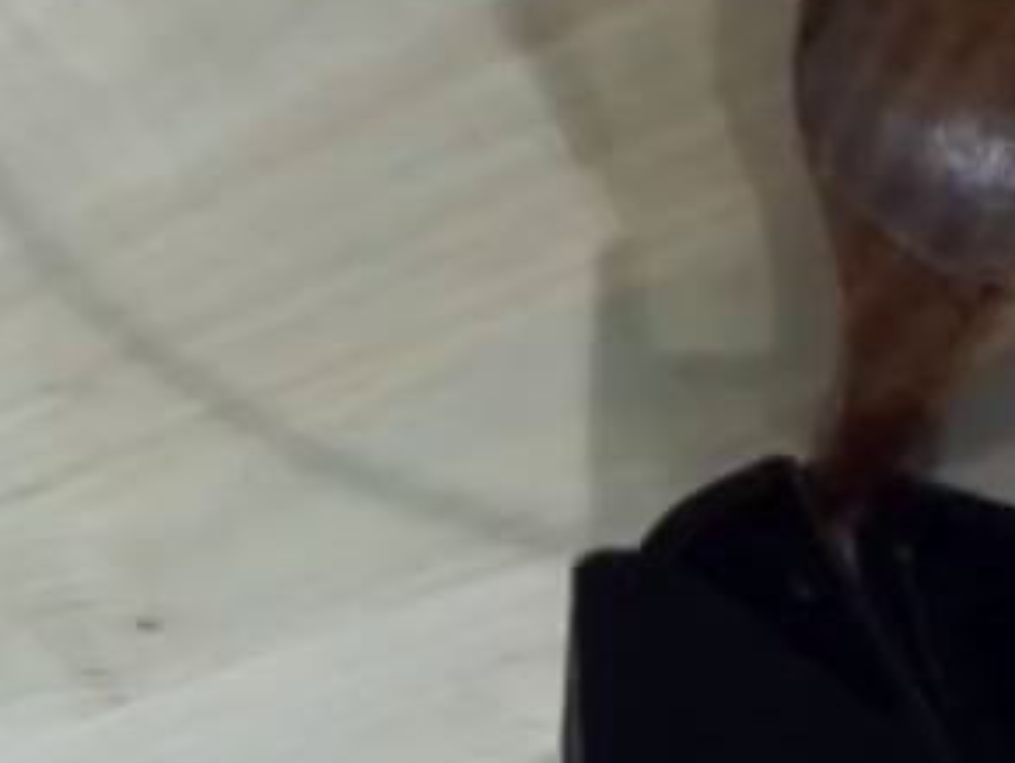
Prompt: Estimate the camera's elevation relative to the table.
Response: about 18.8 centimeters

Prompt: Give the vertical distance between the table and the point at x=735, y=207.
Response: about 0.0 centimeters

